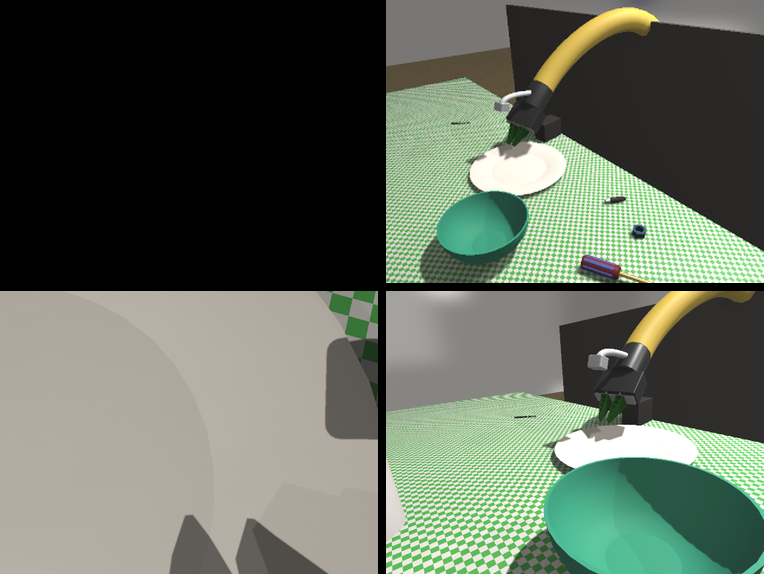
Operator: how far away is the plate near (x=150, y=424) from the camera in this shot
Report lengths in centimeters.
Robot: From where the picture was taken, the plate near (x=150, y=424) is about 15.2 cm away.
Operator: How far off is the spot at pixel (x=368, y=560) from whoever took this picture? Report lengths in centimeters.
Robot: The z-distance from the camera to the spot at pixel (x=368, y=560) is 13.2 cm.
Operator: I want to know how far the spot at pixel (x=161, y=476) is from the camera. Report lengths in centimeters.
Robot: Along the camera's viewing axis, the spot at pixel (x=161, y=476) is 14.7 cm out.
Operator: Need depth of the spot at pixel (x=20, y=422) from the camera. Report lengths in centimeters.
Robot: Along the camera's viewing axis, the spot at pixel (x=20, y=422) is 15.1 cm out.
